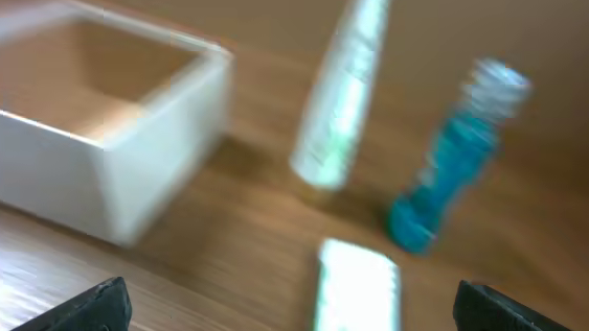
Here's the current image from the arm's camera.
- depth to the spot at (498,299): 7.8 centimeters
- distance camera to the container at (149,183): 27.3 centimeters
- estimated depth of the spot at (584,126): 55.6 centimeters
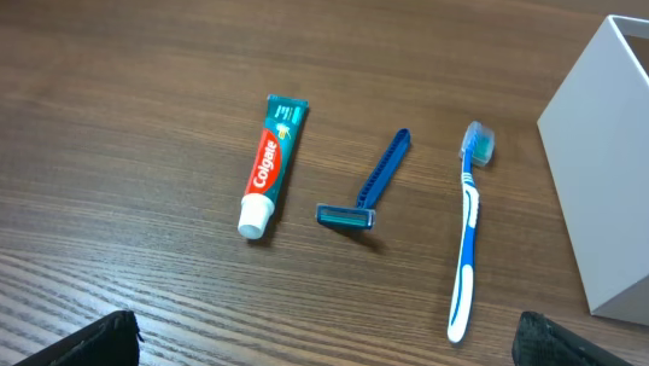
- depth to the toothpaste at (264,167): 26.9 centimeters
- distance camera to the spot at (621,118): 23.6 centimeters
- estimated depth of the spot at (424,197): 28.8 centimeters
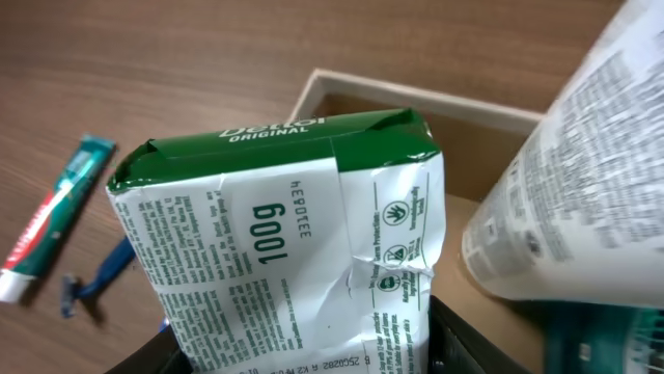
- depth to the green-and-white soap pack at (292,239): 5.7 centimeters
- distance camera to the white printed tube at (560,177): 8.3 centimeters
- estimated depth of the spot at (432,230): 6.0 centimeters
